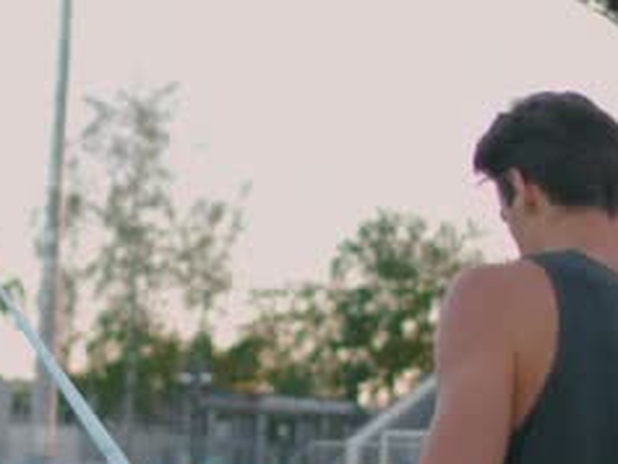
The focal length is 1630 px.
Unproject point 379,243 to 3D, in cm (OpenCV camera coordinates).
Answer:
(252, 42, 5859)

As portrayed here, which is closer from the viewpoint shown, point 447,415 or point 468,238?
point 447,415

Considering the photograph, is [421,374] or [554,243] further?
[421,374]

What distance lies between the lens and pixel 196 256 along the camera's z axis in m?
52.1

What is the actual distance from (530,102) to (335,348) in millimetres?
55990

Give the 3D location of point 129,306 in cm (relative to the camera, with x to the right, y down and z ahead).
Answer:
(-577, 238, 5203)

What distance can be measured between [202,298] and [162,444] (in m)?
5.95

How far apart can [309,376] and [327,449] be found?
2764 cm

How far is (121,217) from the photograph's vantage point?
5127 centimetres

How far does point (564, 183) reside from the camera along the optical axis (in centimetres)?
217

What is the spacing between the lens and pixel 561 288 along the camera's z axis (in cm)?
202

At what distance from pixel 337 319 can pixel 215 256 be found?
7351 mm

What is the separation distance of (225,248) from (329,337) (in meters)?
7.12

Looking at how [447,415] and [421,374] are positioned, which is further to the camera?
[421,374]

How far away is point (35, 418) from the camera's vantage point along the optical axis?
2936cm

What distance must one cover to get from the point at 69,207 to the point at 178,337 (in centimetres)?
559

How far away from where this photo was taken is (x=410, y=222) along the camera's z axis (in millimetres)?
59042

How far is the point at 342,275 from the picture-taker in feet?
192

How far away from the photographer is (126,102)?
51.2 m

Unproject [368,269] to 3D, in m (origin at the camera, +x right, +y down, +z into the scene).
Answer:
(2.13, 1.35, 58.22)

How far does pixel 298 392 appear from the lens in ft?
198
